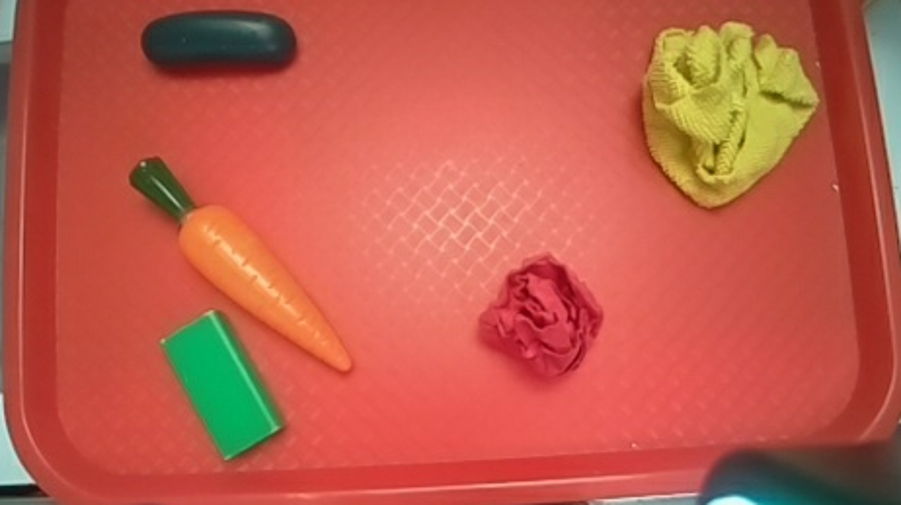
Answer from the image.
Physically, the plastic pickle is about 71 mm in length.
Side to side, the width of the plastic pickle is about 24 mm.
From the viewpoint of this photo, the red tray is 296 mm away.
